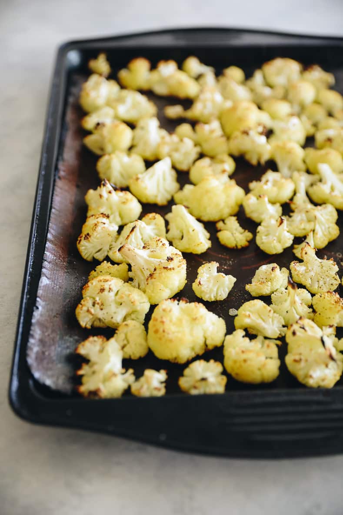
[INFO] the cauliflower floret at column 184, row 330 - width: 0.058 meters
[INFO] distance from camera to the cauliflower floret at column 184, row 330: 0.566 meters
